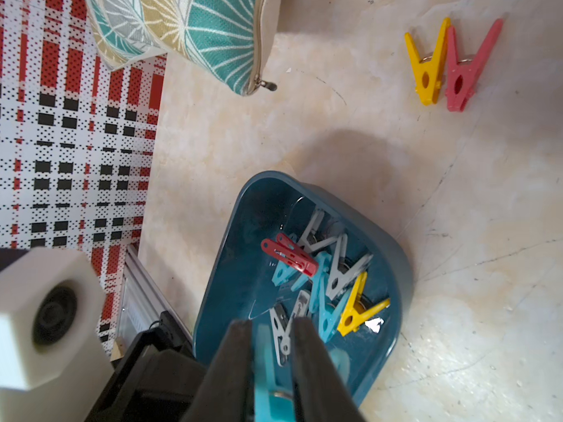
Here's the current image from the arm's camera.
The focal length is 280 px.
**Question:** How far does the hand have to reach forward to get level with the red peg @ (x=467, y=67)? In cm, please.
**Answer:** 13.5 centimeters.

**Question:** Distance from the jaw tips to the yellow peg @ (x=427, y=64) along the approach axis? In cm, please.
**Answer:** 15.4 centimeters.

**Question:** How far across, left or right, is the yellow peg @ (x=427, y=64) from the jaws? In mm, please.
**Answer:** 109 millimeters right.

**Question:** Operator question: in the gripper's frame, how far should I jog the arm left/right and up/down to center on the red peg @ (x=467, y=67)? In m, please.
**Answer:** 0.126 meters right, 0.070 meters up.

